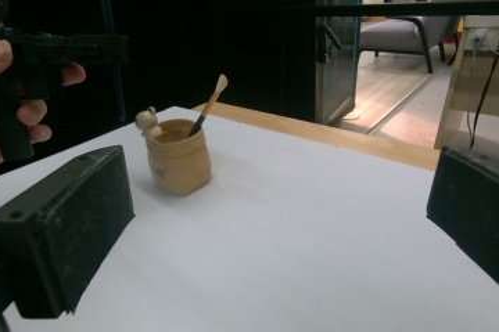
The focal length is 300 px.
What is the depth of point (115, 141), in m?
0.54
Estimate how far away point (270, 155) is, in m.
0.45
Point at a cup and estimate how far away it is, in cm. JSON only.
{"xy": [178, 157], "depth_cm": 35.3}
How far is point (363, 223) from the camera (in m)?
0.31
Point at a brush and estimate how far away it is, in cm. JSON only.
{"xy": [221, 85], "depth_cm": 35.5}
